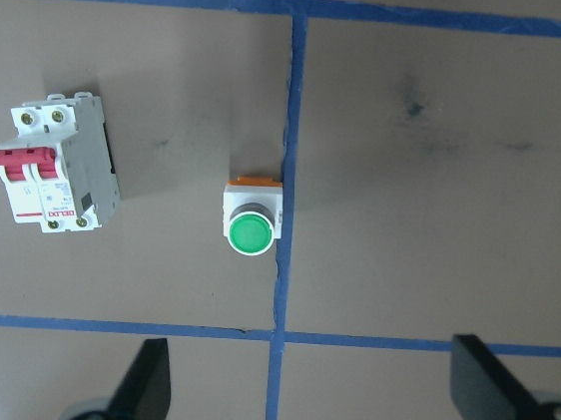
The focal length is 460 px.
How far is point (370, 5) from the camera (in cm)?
27.9
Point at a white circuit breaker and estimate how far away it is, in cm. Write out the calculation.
Pixel: (54, 170)
Edge pixels: (40, 100), (66, 231)
Size in pixels = sqrt((66 - 40)^2 + (231 - 100)^2) = 134 px
Physical size ≈ 7.7 cm
Distance from the camera = focal length * physical size / size in pixels = 460 * 7.7 / 134 = 26.4 cm
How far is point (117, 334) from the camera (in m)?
0.356
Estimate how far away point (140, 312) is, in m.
0.350
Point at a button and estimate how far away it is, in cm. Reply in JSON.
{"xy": [250, 224], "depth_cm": 25.9}
